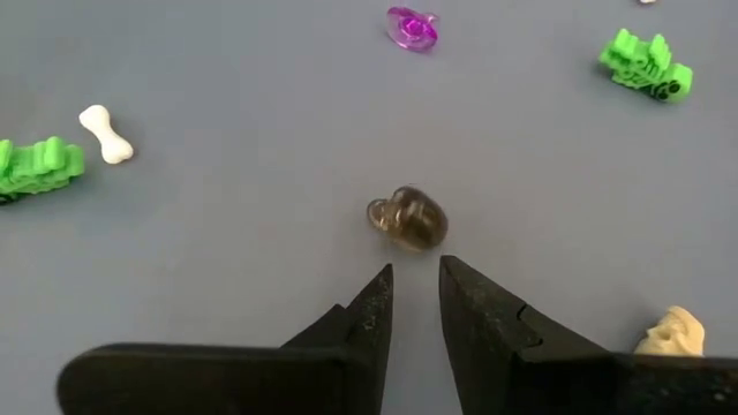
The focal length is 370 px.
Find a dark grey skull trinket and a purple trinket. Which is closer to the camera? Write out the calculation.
Dark grey skull trinket: at (411, 219), depth ≈ 11.1 cm
Purple trinket: at (412, 28), depth ≈ 15.3 cm
Comparison: 11.1 < 15.3
Closer to the camera: dark grey skull trinket
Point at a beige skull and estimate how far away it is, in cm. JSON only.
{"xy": [672, 334], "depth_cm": 10.2}
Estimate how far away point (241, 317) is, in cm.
11.1
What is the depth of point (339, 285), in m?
0.115
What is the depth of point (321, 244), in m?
0.120
